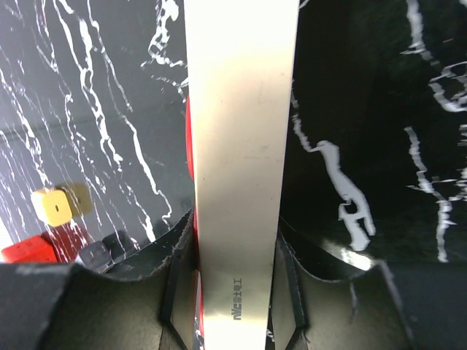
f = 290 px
What's the distance from my viewpoint to the long beige socket strip? Give it in cm.

6.6 cm

Any idea how far the small red switch at (x=33, y=249) is from the long beige socket strip at (x=241, y=40)? Give it in cm.

55.2 cm

need width of the yellow-orange block-shaped plug at (x=51, y=204)
Give it in cm.

4.5 cm

